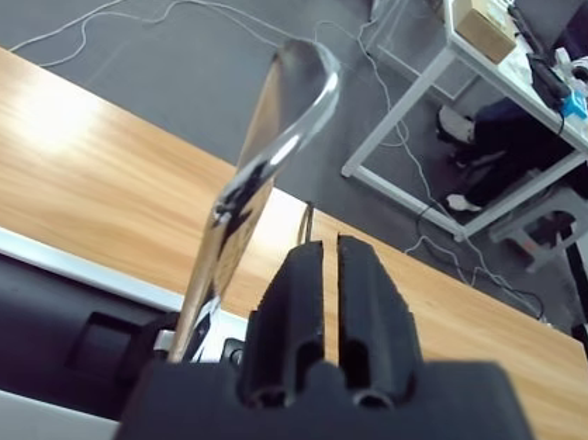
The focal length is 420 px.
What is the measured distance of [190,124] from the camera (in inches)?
65.42

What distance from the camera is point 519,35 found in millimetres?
1850

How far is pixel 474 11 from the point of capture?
4.443 feet

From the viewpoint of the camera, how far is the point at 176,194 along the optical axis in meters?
0.504

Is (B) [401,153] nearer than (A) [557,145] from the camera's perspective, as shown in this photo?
No

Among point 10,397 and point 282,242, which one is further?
point 282,242

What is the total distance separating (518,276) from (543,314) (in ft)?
0.786

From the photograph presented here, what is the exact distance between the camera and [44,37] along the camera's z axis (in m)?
1.563

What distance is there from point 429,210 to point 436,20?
7.803ft

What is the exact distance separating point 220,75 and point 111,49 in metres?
0.431

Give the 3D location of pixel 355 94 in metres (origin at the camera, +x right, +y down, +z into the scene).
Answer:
(0.346, -0.698, 2.412)

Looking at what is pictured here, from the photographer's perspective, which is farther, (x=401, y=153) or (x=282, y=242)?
(x=401, y=153)

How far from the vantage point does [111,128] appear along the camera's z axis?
0.516 meters

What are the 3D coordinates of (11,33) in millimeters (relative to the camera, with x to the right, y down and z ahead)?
(-931, -615, 1504)

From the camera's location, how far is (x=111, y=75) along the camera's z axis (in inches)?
63.43

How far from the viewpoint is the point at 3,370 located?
151 millimetres

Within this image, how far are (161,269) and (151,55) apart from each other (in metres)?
1.564

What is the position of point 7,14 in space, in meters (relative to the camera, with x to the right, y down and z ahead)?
(-0.966, -0.691, 1.540)

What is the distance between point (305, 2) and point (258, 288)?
267.6 centimetres

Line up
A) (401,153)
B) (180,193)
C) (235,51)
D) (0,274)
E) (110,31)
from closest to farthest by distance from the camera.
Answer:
(0,274), (180,193), (110,31), (235,51), (401,153)

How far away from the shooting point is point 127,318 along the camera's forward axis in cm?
18.2

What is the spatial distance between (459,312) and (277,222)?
1.052 ft

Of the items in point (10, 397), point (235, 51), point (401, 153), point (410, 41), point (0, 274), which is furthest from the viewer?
point (410, 41)
